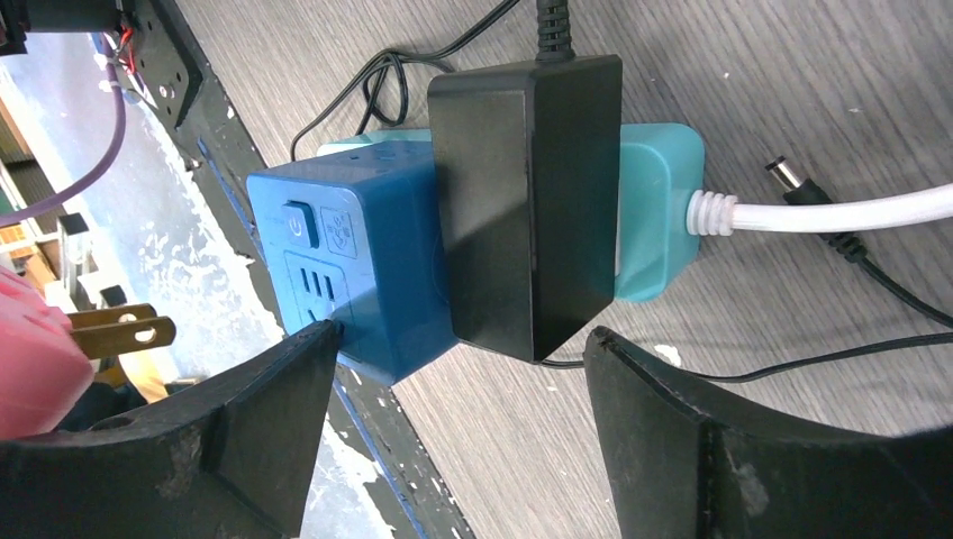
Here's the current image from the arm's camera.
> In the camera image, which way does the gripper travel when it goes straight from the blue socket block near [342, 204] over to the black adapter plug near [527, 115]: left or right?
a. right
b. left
a
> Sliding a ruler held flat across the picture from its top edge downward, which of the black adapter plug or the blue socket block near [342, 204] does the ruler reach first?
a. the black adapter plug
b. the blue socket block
a
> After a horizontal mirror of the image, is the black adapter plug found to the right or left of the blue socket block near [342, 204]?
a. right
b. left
b
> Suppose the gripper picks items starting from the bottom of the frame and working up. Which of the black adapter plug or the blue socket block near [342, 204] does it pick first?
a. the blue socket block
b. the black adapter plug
a
